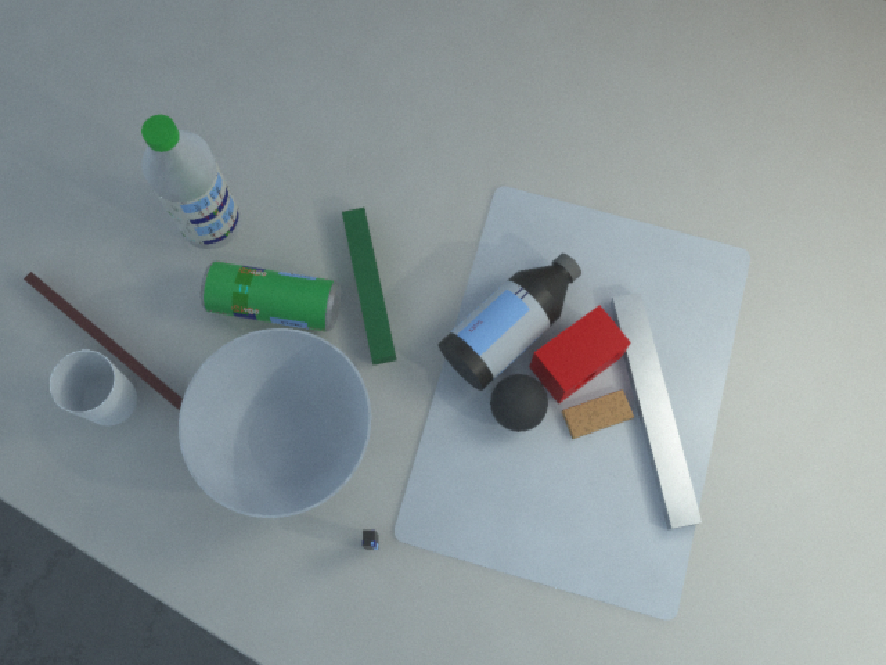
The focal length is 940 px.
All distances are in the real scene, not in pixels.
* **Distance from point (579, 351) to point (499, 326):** 8.2cm
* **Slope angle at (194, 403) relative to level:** 72 deg
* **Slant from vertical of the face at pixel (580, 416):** 90 deg
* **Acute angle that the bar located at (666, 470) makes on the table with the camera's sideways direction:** 79 deg
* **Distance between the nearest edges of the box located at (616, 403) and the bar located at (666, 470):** 0.7cm
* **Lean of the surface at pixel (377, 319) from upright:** 90 deg
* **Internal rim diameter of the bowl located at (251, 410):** 17.3cm
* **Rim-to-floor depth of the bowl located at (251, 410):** 8.0cm
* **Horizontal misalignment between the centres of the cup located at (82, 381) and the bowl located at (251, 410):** 18.6cm
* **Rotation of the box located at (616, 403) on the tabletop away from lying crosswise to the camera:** 19 deg
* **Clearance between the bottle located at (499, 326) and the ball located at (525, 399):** 0.6cm
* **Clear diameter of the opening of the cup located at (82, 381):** 5.9cm
